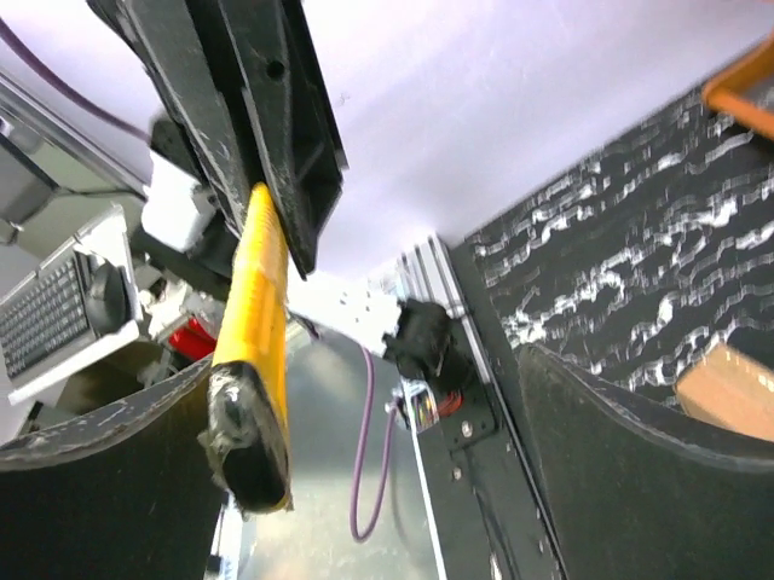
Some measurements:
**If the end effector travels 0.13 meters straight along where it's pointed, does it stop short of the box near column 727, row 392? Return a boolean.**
False

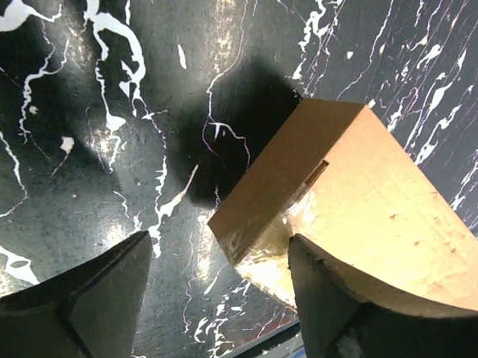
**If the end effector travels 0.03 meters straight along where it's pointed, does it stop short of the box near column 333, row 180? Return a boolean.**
False

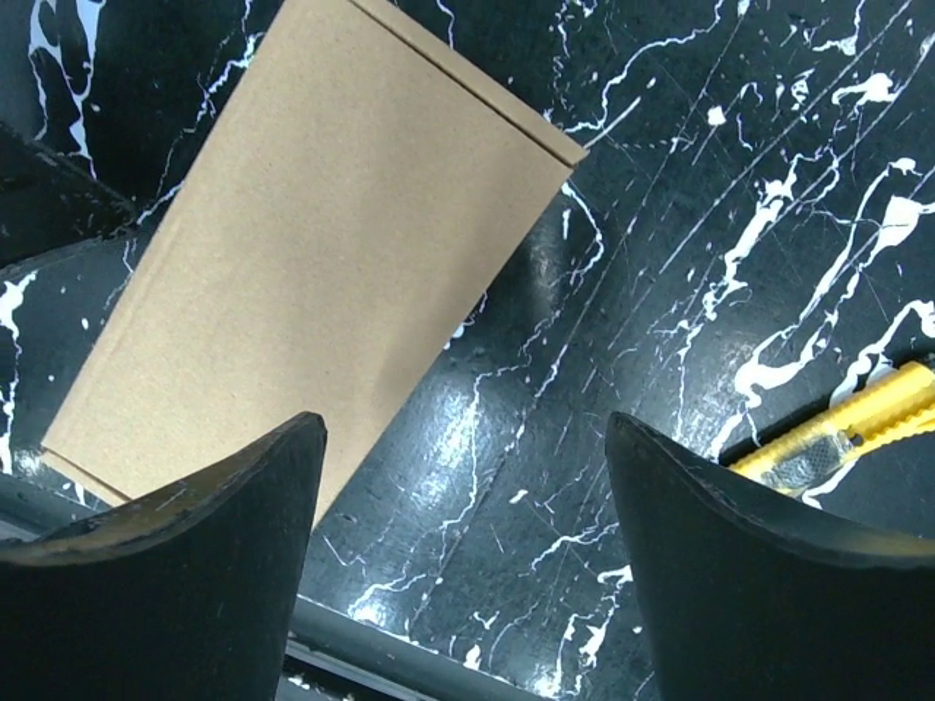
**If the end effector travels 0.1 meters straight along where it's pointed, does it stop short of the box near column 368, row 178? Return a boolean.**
False

